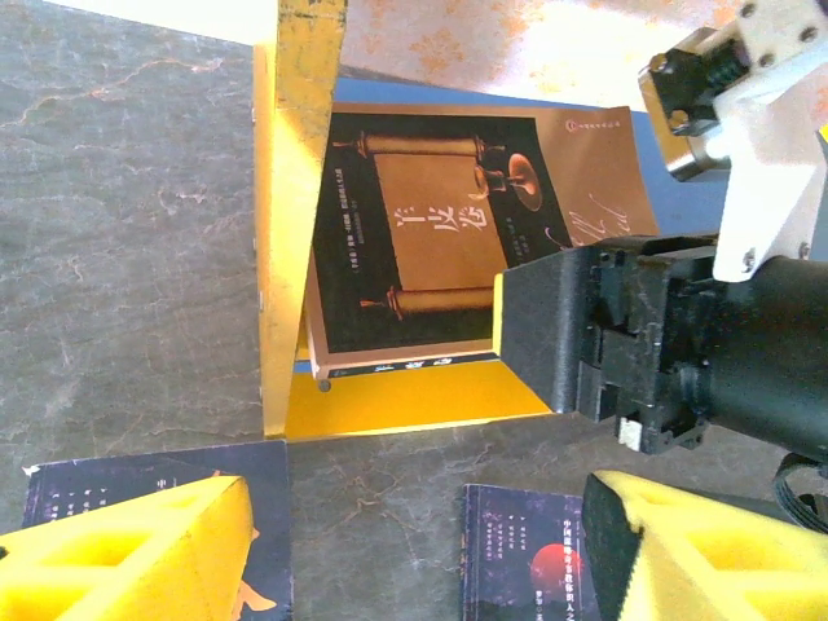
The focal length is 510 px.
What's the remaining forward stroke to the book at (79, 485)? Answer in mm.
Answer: Something like 150 mm.
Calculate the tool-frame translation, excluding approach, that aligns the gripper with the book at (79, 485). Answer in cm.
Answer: It's 19.7 cm left and 15.0 cm down in the gripper's frame.
